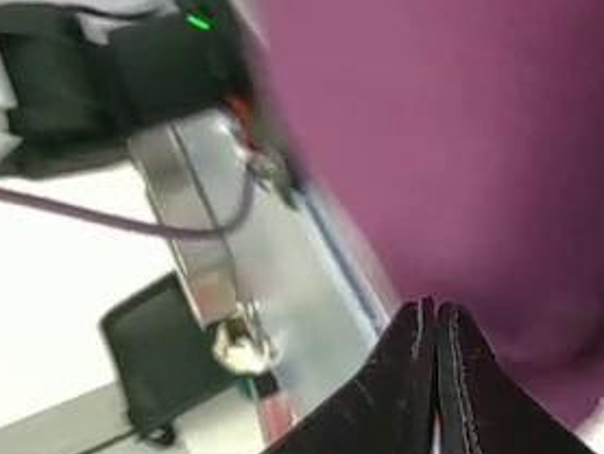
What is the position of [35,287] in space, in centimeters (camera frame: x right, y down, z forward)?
(-75.4, 17.2, 262.3)

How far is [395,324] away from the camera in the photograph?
12.9 centimetres

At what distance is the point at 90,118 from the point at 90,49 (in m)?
0.041

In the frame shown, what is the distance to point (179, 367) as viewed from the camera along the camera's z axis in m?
2.616

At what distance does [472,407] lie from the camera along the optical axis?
0.094 metres

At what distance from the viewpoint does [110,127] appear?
1.533 feet

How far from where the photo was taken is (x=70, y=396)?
2.614 metres

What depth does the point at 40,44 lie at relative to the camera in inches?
17.61

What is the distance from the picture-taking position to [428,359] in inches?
4.42

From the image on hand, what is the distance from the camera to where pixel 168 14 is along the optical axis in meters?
0.492

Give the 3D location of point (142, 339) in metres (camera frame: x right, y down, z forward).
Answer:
(-0.457, 0.329, 2.628)

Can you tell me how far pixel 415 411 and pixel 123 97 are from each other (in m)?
0.406

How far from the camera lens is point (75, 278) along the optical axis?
266.0 cm

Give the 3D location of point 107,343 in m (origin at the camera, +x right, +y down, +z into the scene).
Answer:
(-0.556, 0.340, 2.631)

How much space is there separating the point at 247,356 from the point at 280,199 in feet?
1.421
